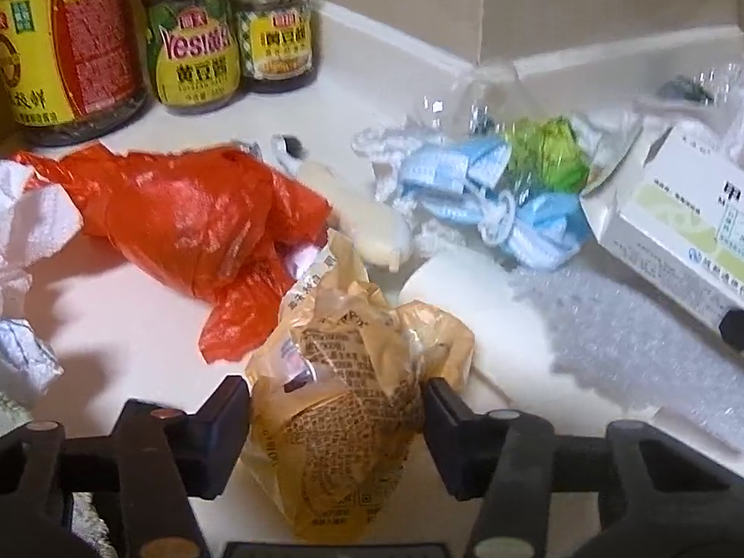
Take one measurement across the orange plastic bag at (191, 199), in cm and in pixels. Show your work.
Actual size ≈ 7.0 cm
Endpoints: (128, 260), (244, 149)
Size in the image = sqrt((244 - 128)^2 + (260 - 149)^2) = 161 px
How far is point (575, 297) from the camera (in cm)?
20.5
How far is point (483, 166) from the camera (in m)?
0.227
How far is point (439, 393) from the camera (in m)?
0.130
